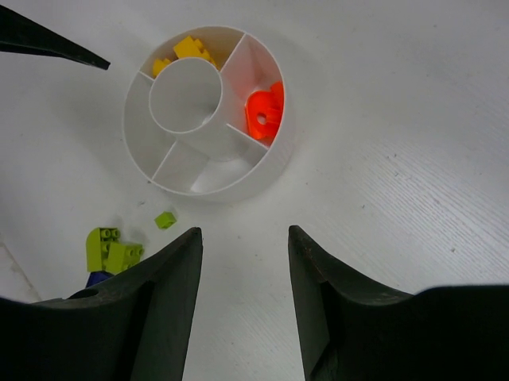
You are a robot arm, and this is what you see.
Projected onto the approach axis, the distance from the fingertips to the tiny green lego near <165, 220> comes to 11.7 cm.
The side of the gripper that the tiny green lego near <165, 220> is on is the left.
